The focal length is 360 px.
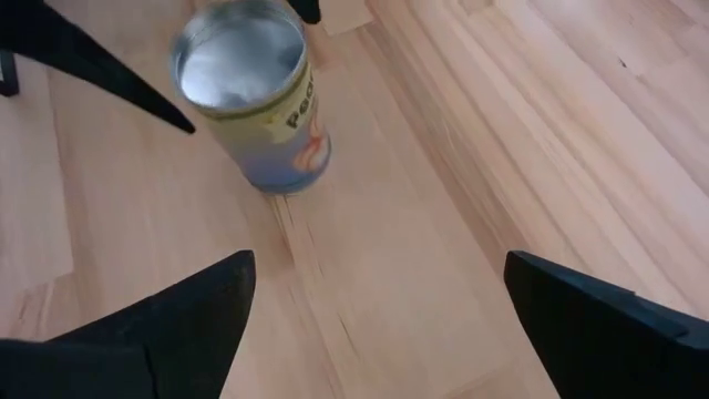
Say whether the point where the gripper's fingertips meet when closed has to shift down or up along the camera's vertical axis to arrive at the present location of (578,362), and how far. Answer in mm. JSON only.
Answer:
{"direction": "down", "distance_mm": 17}

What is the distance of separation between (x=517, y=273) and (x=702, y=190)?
0.222 metres

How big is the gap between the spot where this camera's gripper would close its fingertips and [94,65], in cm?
11.7

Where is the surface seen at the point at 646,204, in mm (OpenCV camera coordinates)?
(189, 1, 228)

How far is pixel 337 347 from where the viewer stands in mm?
211

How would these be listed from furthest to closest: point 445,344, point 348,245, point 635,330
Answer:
point 348,245
point 445,344
point 635,330

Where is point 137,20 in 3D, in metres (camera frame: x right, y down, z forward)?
(-0.194, -0.165, 0.323)

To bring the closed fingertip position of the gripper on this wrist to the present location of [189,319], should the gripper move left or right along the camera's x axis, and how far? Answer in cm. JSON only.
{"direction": "left", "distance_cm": 4.3}

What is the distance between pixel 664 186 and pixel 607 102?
6.9 centimetres

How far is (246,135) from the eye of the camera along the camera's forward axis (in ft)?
0.587

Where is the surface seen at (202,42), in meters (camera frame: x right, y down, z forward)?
(-0.075, -0.080, 0.178)

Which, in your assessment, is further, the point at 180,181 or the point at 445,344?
the point at 180,181

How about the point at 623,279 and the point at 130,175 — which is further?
the point at 130,175

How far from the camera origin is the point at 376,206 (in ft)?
0.790

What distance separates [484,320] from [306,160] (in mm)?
143

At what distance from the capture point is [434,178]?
9.66 inches

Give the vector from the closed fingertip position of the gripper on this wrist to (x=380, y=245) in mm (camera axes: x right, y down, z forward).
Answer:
(8, 9, 122)

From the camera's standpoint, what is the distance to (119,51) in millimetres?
311

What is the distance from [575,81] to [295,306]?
0.258 meters

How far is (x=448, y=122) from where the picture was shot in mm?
261

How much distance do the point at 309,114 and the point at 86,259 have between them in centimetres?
18.7

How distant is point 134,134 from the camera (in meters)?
0.278

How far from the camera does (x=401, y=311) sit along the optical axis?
215mm

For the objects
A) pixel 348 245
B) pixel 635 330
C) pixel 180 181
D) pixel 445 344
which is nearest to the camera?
pixel 635 330

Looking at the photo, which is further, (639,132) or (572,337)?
(639,132)

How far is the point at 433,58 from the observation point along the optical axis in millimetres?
283

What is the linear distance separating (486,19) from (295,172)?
0.209 m
